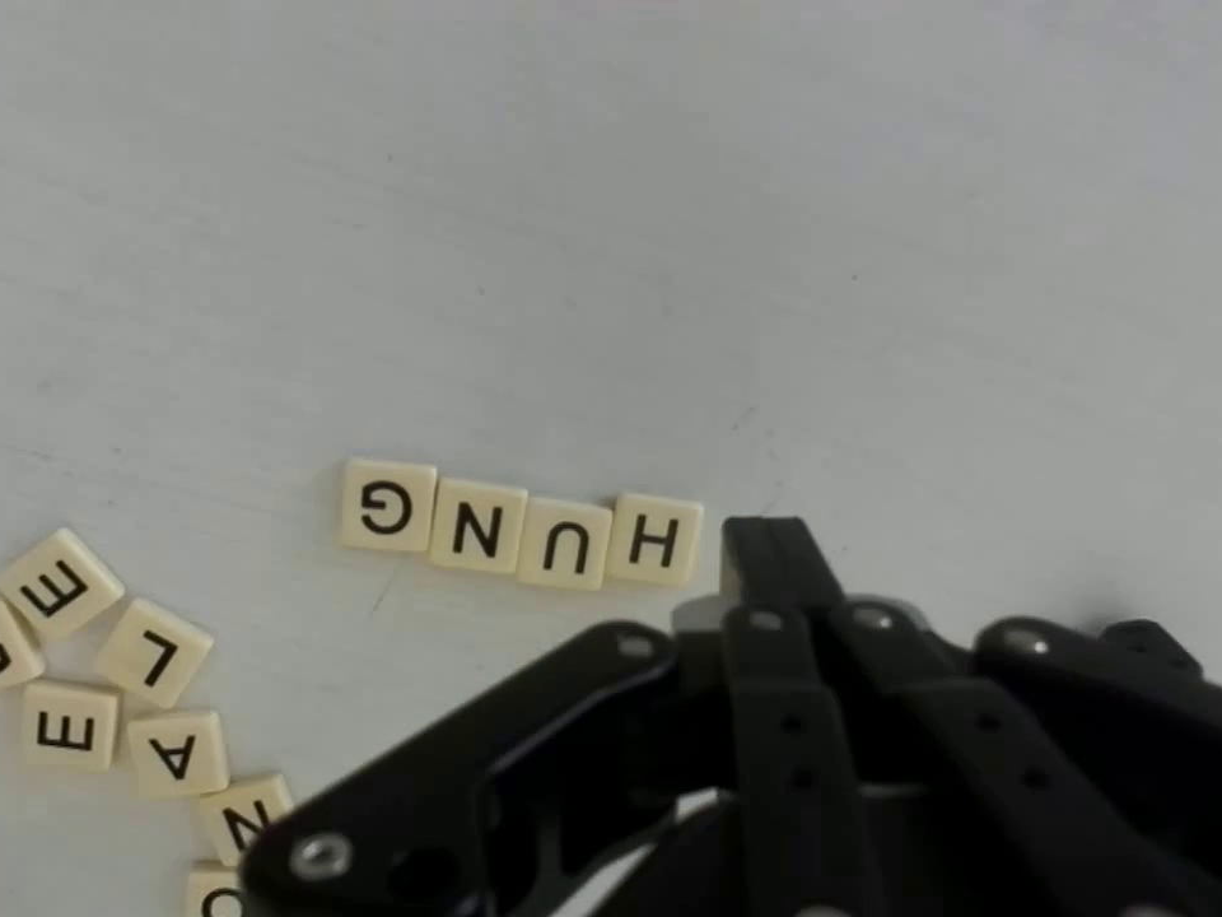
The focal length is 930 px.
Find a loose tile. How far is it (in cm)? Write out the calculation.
Location: (71, 726)
Edge pixels: (21, 719), (118, 732)
Apparent size = √((118 - 21)² + (732 - 719)²) = 98 px
Physical size ≈ 2.0 cm
Distance = focal length × physical size / apparent size = 930 × 2.0 / 98 = 19.0 cm
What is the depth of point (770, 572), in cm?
14.5
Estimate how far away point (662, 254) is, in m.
0.190
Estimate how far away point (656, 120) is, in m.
0.183
